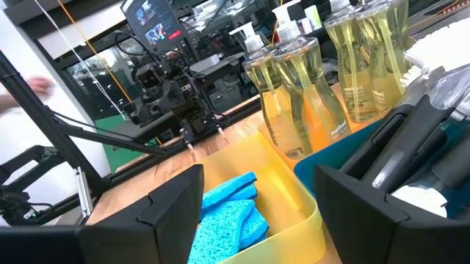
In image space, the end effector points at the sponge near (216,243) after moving down.
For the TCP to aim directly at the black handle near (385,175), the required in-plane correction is 13.6 cm to the right and 6.7 cm down.
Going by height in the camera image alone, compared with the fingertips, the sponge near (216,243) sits lower.
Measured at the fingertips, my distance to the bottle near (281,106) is 29.9 cm.
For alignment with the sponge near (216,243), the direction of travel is left.
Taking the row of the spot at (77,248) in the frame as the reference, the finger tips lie above it.
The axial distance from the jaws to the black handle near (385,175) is 11.0 cm.
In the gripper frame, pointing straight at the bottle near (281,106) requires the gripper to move down.
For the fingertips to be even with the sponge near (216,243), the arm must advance 11.0 cm.
